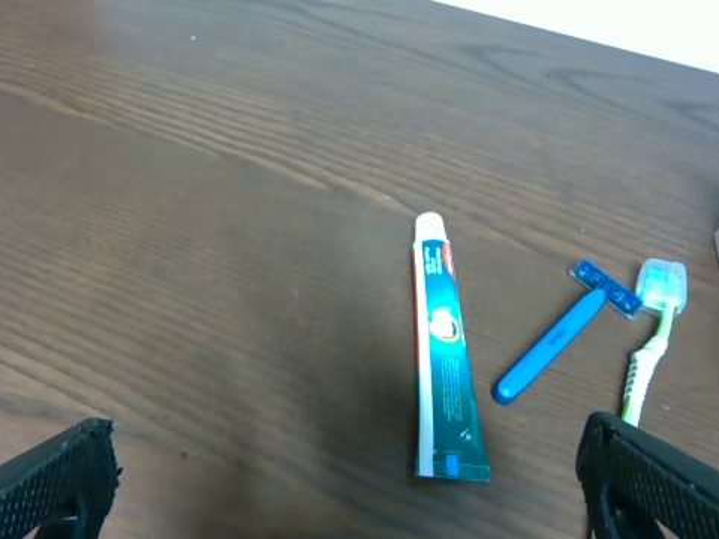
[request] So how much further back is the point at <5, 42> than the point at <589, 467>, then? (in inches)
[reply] 11 inches
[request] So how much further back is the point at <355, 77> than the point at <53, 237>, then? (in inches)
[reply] 6 inches
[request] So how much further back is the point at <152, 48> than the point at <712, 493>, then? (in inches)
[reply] 13 inches
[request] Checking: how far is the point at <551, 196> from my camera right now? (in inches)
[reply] 14 inches
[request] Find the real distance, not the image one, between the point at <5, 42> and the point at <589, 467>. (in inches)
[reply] 19 inches
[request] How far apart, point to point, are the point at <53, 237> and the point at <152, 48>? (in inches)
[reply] 9 inches
